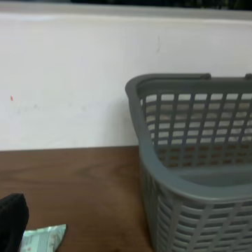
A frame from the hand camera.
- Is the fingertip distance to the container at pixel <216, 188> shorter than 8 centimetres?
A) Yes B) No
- B)
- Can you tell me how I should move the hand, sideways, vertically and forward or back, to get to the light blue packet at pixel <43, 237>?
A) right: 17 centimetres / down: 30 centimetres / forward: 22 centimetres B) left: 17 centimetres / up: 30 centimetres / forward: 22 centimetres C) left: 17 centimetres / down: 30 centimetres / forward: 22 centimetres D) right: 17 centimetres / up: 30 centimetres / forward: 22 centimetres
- C)
